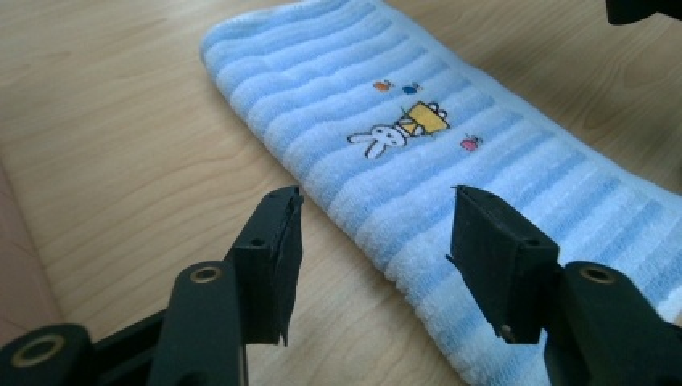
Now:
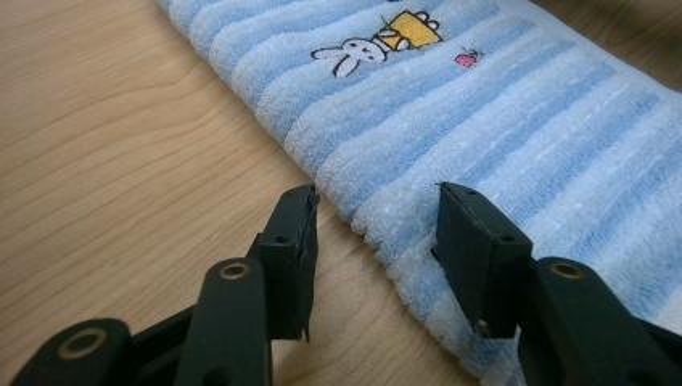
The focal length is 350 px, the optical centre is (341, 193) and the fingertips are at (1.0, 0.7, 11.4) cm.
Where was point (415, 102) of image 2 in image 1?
[431, 180]
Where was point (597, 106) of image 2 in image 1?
[573, 186]
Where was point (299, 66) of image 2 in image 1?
[339, 149]
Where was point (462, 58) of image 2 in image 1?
[466, 143]
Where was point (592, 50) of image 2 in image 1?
[568, 139]
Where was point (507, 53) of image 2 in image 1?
[501, 141]
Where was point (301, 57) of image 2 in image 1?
[340, 141]
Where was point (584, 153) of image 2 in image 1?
[565, 224]
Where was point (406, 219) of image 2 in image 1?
[427, 268]
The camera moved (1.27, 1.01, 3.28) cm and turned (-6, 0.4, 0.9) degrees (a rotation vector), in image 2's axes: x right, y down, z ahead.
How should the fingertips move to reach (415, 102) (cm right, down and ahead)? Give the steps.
Match in image 1: (431, 180)
Lens distortion: small
Corrected for the turn = (431, 180) rotated by (6, -0.4, -0.9) degrees = (429, 142)
Parallax in y = 142 − 102 = 40 px
Pixels from centre = 142 − 193 = -51 px
Depth = (focal length × move down − pixels from centre × move ahead) / parallax = (350 × 1.01 − (-51) × 3.28) / 40 = (353.5 − (-167.28)) / 40 = 520.78 / 40 = 13.0 cm
Right of the camera = (x − centre x) × depth / focal length = (415 − 341) × 13.0 / 350 = 2.7 cm
Down from the camera = (y − centre y) × depth / focal length = (102 − 193) × 13.0 / 350 = -3.4 cm
From the fingertips = (right, down, depth) − fingertips = (2.7, -3.4, 13.0) − (1.0, 0.7, 11.4) = (1.7, -4.1, 1.6) cm
Would closing now pinch that exact spot? no
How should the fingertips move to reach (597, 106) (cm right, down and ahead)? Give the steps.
Match in image 1: (573, 186)
Lens distortion: small
Corrected for the turn = (573, 186) rotated by (6, -0.4, -0.9) degrees = (571, 146)
Parallax in y = 146 − 106 = 40 px
Pixels from centre = 146 − 193 = -47 px
Depth = (focal length × move down − pixels from centre × move ahead) / parallax = (350 × 1.01 − (-47) × 3.28) / 40 = (353.5 − (-154.16)) / 40 = 507.66 / 40 = 12.7 cm
Right of the camera = (x − centre x) × depth / focal length = (597 − 341) × 12.7 / 350 = 9.3 cm
Down from the camera = (y − centre y) × depth / focal length = (106 − 193) × 12.7 / 350 = -3.2 cm
From the fingertips = (right, down, depth) − fingertips = (9.3, -3.2, 12.7) − (1.0, 0.7, 11.4) = (8.3, -3.9, 1.3) cm
Would closing now pinch that exact spot? no
